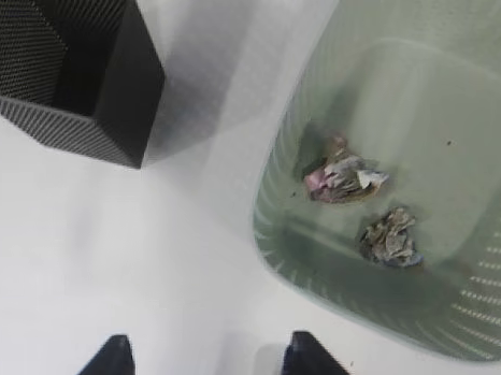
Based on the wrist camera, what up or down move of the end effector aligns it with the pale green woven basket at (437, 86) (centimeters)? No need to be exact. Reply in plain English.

In the eye-in-hand camera, the up/down gap between the gripper's aim and the pale green woven basket at (437, 86) is 2 centimetres up.

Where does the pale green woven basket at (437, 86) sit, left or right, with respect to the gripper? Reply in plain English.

The pale green woven basket at (437, 86) lies to the gripper's right.

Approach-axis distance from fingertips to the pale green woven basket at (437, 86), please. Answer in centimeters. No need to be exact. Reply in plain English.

The remaining forward travel before the fingers are even with the pale green woven basket at (437, 86) is 25 centimetres.

